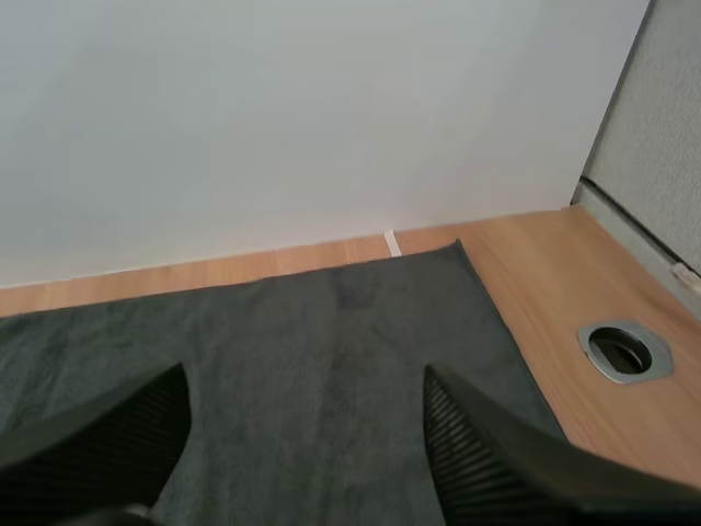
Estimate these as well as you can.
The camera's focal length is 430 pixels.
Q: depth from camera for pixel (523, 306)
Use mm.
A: 448 millimetres.
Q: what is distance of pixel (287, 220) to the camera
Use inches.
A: 19.5 inches.
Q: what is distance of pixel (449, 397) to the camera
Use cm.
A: 9.4 centimetres.
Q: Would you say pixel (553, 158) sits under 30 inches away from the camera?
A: Yes.
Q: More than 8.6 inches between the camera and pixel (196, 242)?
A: Yes.
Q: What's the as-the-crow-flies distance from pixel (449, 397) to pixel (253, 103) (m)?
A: 0.368 metres.
